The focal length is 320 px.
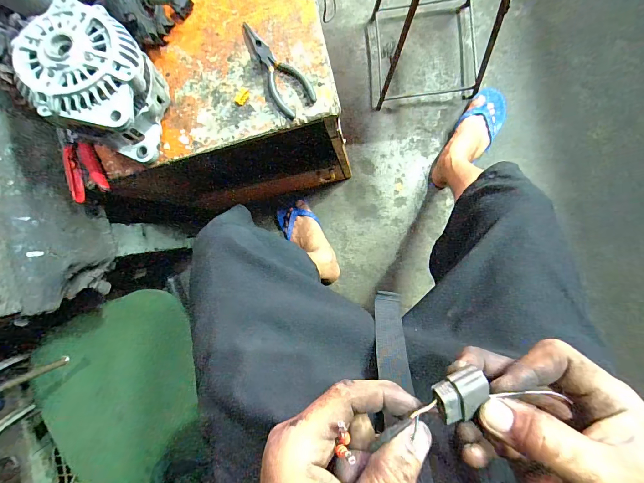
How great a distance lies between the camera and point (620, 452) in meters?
0.159

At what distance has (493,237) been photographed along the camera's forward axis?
0.399 m

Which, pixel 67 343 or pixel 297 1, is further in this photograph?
pixel 67 343

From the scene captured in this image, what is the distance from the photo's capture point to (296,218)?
91.8 centimetres

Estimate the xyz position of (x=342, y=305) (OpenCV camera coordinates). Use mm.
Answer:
(25, 78, 394)

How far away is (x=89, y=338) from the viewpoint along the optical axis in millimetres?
710

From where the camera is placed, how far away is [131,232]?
0.637 meters

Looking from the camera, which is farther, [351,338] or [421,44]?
[421,44]

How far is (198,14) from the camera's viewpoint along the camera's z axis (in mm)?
472

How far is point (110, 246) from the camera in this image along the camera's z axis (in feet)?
1.892

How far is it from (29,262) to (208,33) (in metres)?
0.415

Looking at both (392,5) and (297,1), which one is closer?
(297,1)

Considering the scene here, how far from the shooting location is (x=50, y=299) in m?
0.467

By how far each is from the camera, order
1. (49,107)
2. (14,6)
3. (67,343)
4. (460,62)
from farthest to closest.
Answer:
(460,62)
(67,343)
(14,6)
(49,107)

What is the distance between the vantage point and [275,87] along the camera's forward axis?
45.2 centimetres

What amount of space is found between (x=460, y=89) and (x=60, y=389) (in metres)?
1.228

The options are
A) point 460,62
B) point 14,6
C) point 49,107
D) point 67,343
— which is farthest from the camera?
point 460,62

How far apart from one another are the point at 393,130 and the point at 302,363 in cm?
75.8

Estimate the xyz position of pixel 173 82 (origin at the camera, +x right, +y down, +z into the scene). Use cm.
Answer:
(-22.0, -23.7, 48.1)

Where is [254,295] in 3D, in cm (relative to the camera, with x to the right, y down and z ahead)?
(-8.2, 6.5, 38.8)

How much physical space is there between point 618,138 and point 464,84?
48.4 cm

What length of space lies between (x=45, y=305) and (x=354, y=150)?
2.560 ft

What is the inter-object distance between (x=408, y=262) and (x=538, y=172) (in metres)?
0.455
